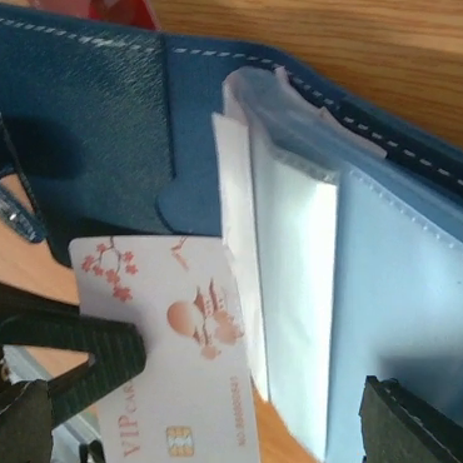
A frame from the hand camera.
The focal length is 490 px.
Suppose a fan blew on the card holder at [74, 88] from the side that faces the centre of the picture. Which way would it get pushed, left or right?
Left.
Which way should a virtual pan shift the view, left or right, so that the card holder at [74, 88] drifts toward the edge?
Right.
